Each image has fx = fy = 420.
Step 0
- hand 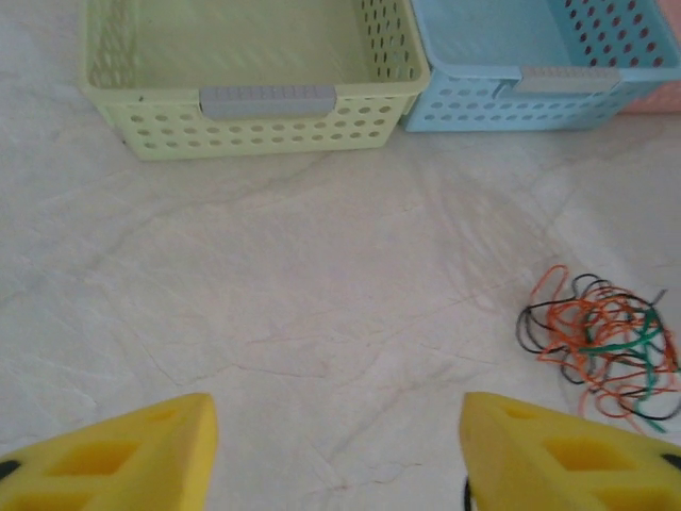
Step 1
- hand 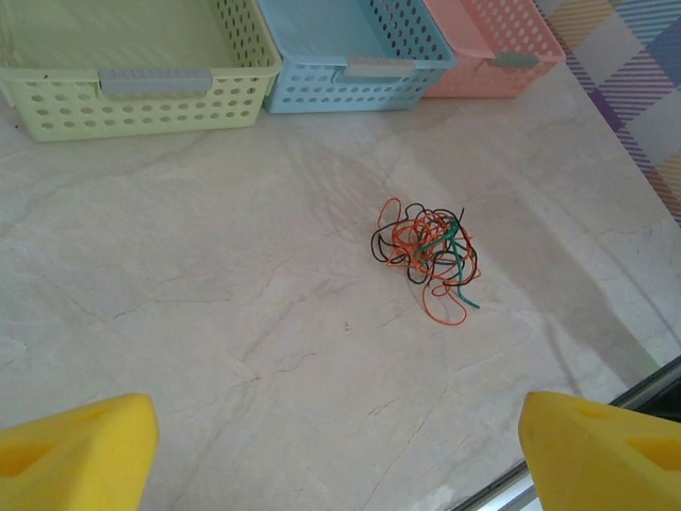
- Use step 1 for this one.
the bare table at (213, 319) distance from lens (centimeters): 33.0
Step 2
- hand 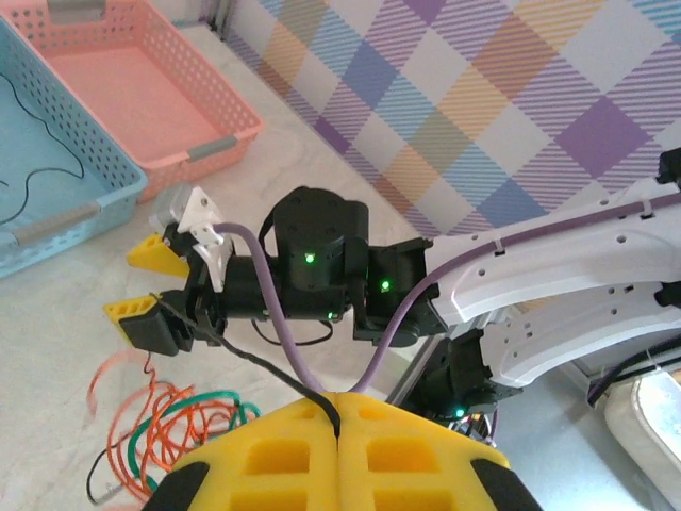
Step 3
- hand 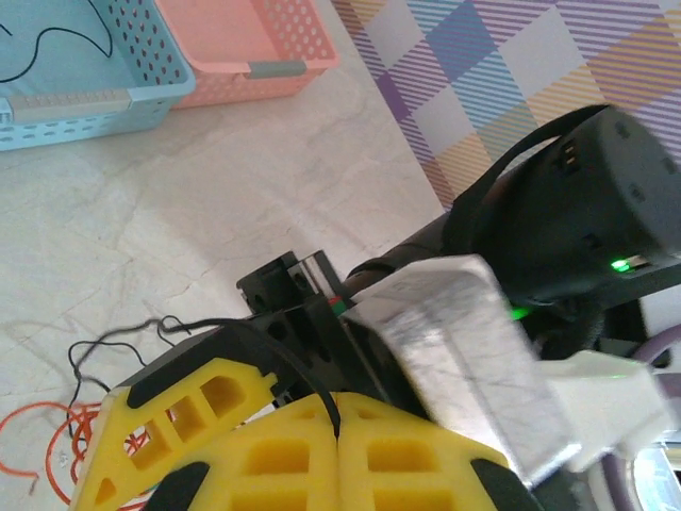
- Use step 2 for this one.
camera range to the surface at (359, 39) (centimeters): 73.4
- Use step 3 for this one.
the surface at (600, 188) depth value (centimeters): 12.4
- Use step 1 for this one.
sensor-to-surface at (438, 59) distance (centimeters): 47.0
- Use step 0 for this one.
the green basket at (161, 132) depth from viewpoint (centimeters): 26.8
